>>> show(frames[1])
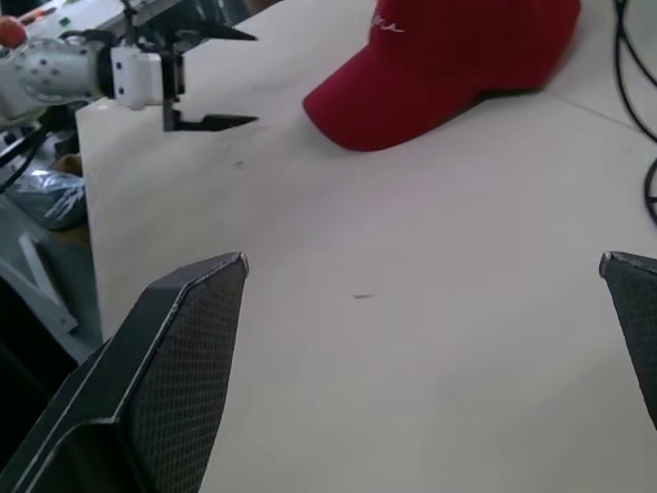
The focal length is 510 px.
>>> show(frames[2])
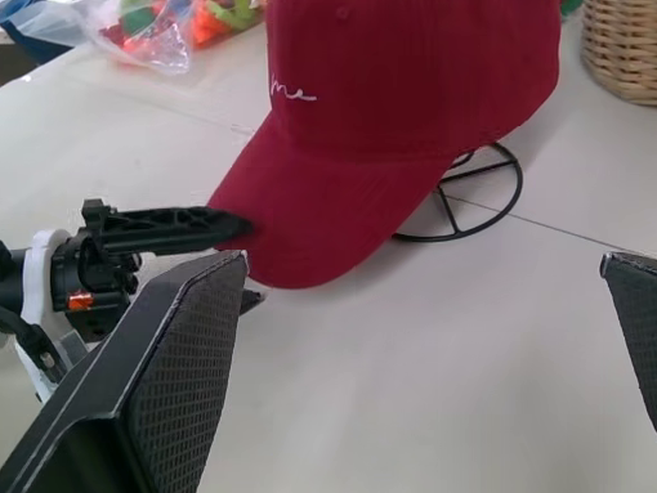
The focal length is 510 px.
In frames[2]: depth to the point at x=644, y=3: 36.7 centimeters
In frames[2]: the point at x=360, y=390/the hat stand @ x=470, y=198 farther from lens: the hat stand @ x=470, y=198
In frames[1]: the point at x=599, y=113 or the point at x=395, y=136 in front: the point at x=599, y=113
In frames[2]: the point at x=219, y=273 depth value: 8.7 centimeters
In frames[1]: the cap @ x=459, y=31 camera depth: 42.5 centimeters
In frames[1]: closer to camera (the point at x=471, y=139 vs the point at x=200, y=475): the point at x=200, y=475
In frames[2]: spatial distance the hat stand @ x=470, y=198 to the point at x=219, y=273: 31.2 centimeters
